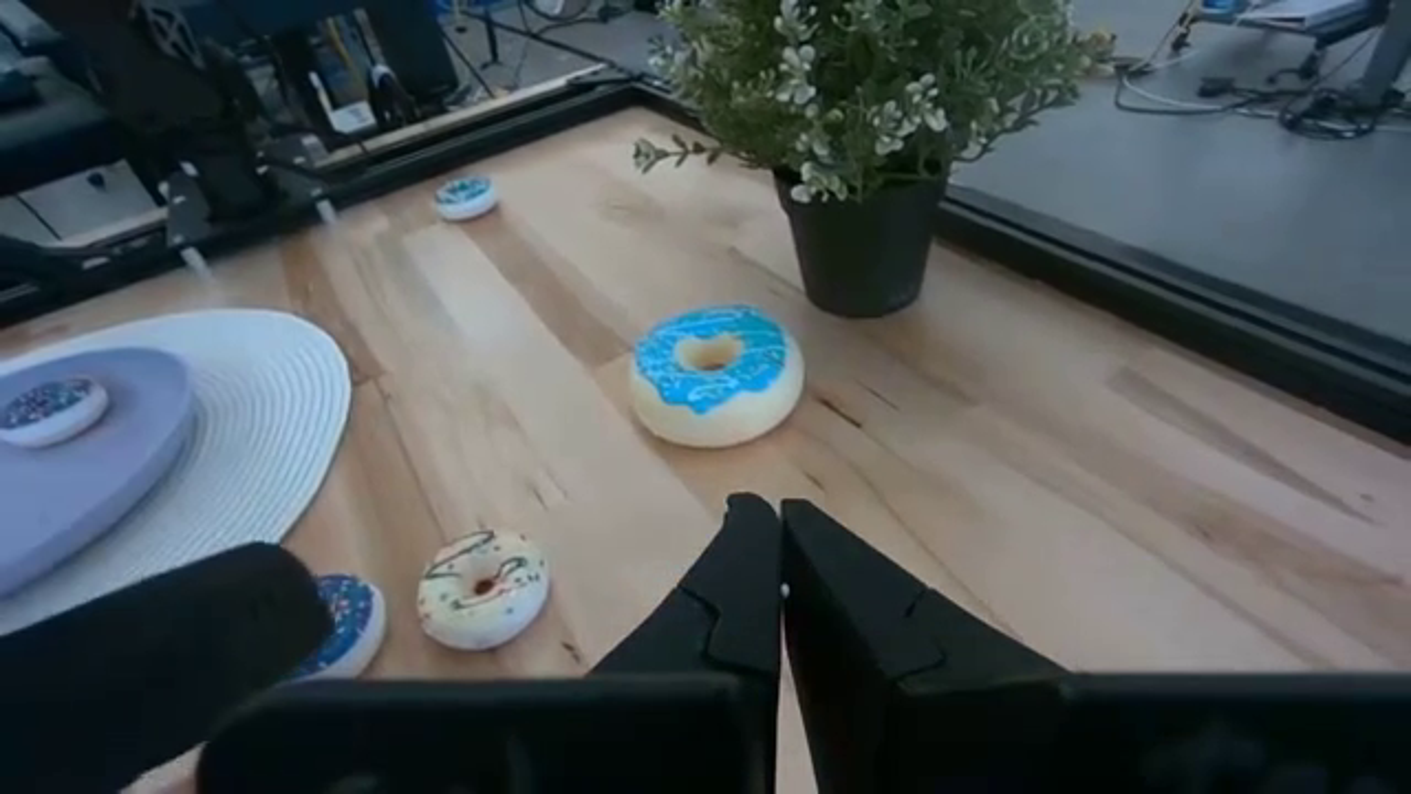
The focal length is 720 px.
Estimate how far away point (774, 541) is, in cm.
8.9
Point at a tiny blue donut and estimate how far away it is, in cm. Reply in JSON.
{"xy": [468, 199], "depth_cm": 55.7}
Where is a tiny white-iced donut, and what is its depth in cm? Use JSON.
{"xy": [481, 592], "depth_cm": 25.8}
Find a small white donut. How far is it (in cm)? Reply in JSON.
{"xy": [60, 406], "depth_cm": 38.6}
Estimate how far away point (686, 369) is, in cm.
32.3
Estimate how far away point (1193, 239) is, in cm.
187.7
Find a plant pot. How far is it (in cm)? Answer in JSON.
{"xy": [860, 239], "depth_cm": 34.4}
